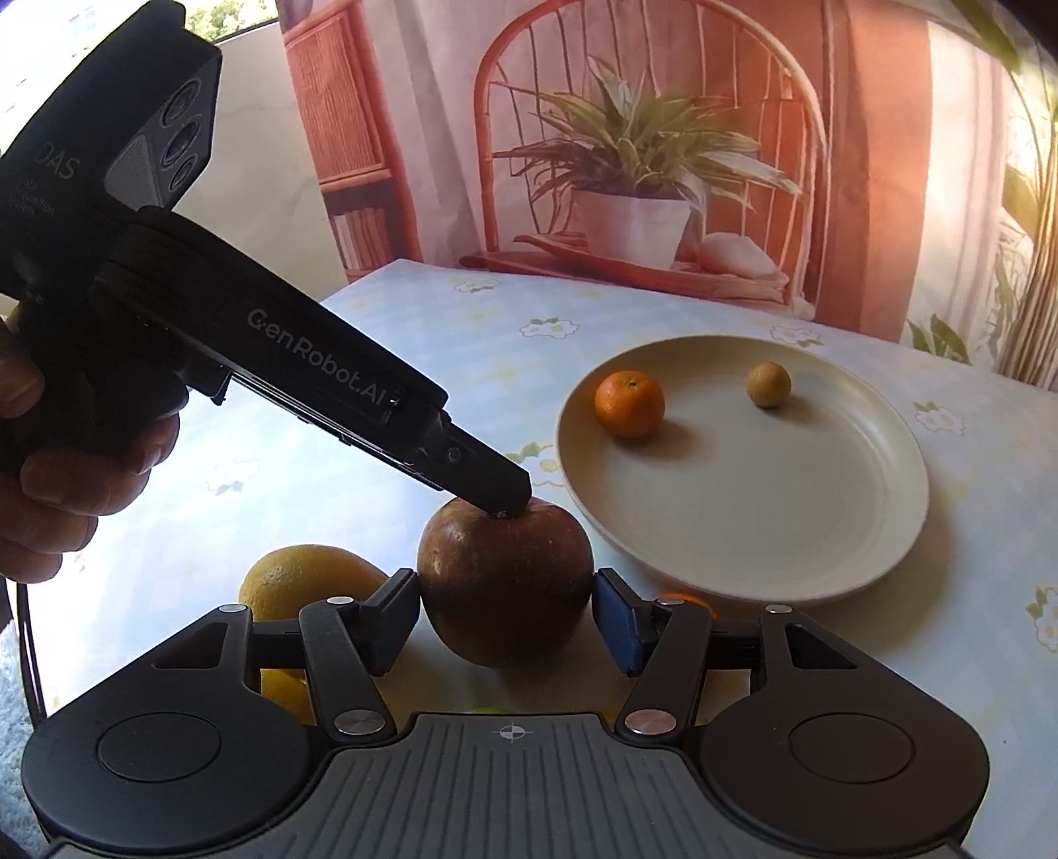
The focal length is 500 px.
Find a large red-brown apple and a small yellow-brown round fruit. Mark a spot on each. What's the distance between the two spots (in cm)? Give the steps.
Large red-brown apple: at (504, 585), depth: about 12.5 cm
Small yellow-brown round fruit: at (769, 380), depth: about 25.6 cm
Offset in the image plane: about 17.2 cm
Depth offset = 25.6 - 12.5 = 13.1 cm
Straight-line distance = sqrt(offset in the image plane^2 + depth offset^2) = sqrt(17.2^2 + 13.1^2) = 21.6 cm
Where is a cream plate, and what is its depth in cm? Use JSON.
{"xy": [799, 502], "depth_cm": 21.0}
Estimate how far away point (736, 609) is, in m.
0.178
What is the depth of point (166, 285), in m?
0.076
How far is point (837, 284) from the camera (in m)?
0.414
